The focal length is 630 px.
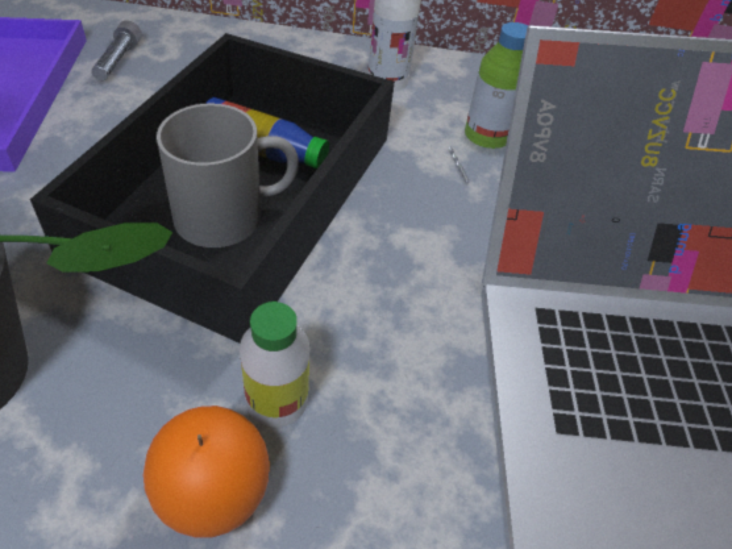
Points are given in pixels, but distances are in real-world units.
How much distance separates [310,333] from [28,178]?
340 mm

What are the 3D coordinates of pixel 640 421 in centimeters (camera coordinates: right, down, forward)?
(19.6, 10.5, 48.4)

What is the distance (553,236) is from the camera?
536 millimetres

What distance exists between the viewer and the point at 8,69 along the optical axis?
2.361ft

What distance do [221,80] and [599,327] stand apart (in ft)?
1.501

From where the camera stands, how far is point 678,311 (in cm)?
55.5

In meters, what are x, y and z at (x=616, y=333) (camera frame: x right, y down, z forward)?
(0.200, 0.047, 0.535)

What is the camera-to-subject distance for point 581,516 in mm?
437

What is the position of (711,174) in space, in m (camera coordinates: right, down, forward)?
(0.267, -0.079, 0.515)

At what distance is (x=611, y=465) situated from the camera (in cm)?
46.2

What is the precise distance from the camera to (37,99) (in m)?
0.650

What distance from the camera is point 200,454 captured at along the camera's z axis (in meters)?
0.373

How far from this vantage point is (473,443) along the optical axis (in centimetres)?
47.5

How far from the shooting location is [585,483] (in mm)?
451
